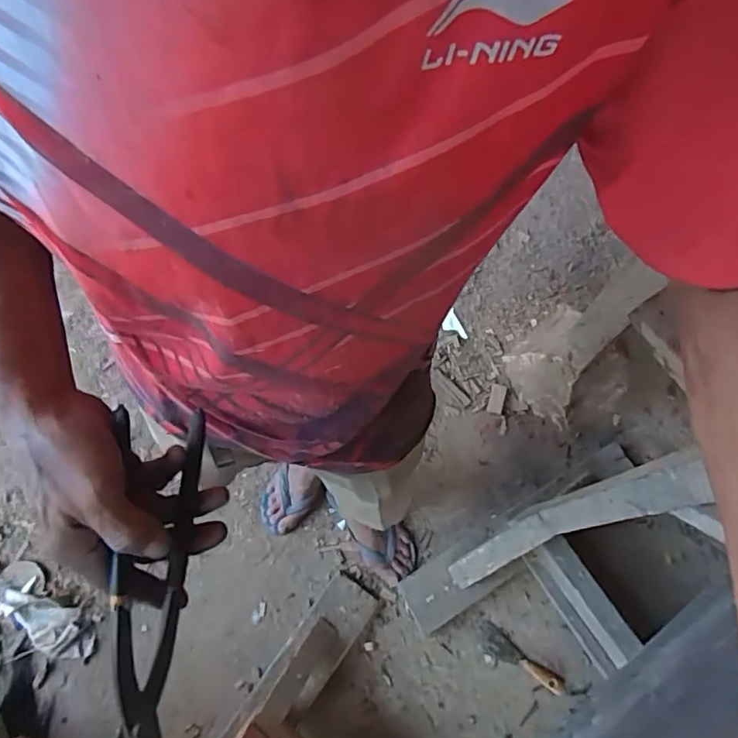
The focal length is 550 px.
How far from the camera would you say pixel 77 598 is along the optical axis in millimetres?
1188

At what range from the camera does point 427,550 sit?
1248 millimetres

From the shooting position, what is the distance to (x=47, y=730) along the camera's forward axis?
3.619 ft

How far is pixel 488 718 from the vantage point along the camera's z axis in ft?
3.799

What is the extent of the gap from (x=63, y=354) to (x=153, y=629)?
3.204 feet

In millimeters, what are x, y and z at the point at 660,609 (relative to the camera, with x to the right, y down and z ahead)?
(643, 527, 1277)

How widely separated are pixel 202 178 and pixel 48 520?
233 millimetres

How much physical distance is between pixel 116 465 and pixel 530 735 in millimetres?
1144

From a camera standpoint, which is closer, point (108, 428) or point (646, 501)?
point (108, 428)

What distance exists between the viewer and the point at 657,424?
1.379 metres

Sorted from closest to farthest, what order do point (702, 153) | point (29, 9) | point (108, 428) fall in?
1. point (29, 9)
2. point (702, 153)
3. point (108, 428)

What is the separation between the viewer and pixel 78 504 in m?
0.320

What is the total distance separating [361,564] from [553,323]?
2.389 feet

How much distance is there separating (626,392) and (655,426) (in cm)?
10.3

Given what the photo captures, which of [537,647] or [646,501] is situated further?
[537,647]

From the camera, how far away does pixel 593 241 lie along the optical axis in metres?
1.488

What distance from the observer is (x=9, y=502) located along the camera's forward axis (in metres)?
1.212

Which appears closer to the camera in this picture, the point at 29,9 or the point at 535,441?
the point at 29,9

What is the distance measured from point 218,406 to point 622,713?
34.1 cm

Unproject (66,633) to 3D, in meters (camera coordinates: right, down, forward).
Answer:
(-0.624, 0.542, 1.162)

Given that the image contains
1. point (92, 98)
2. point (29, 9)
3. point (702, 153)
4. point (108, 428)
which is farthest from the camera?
point (108, 428)

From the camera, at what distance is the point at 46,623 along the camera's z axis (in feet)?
3.792

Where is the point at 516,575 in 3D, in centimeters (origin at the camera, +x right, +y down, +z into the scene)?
(31.6, 44.0, 122.6)
